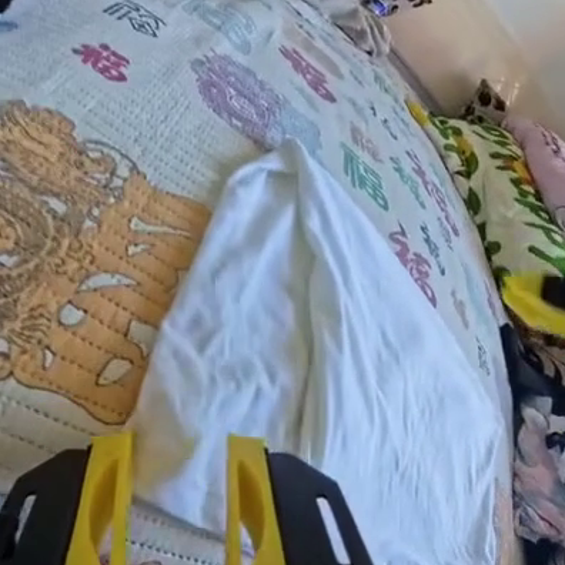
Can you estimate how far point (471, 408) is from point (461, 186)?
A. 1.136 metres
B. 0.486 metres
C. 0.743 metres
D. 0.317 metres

A

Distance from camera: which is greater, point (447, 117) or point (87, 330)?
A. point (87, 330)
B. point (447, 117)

B

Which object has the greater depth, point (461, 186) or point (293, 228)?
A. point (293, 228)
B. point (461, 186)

B

